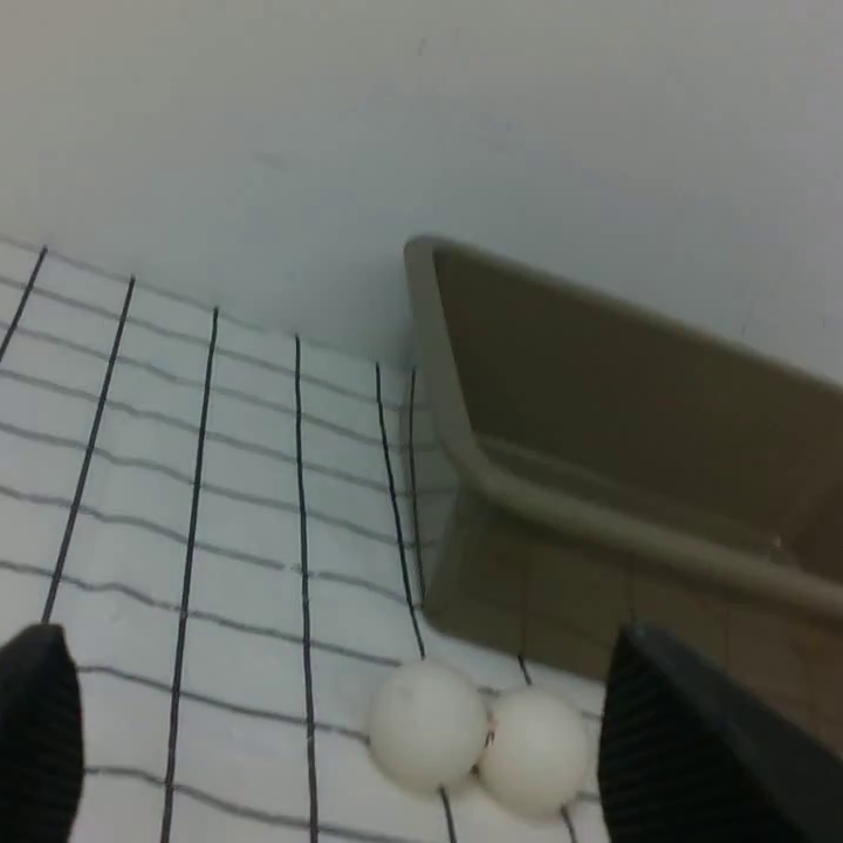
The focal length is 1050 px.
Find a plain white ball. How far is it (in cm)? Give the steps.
Pixel: (426, 727)
Edges: (398, 783), (455, 670)
Apparent size = √((455 − 398)² + (783 − 670)²) = 127 px
True size ≈ 4.1 cm
Distance from the camera = focal length × true size ÷ apparent size = 1050 × 4.1 ÷ 127 = 33.9 cm
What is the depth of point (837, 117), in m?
0.550
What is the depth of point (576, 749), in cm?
35.7
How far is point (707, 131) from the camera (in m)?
0.552
